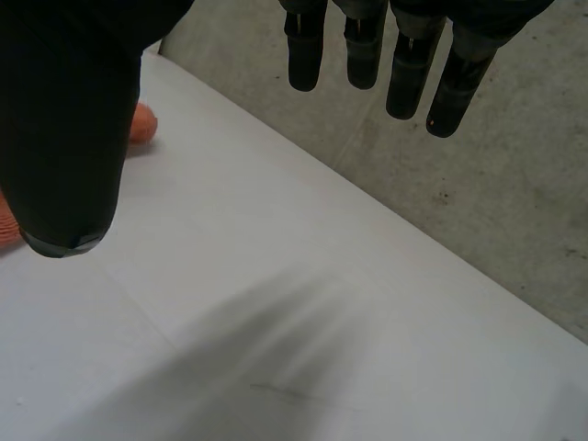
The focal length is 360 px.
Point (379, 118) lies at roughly 68 centimeters from the camera.
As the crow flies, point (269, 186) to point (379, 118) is 30 centimeters.
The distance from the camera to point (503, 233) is 60 centimeters.
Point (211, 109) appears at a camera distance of 70 centimeters.
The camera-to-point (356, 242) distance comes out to 47 centimeters.
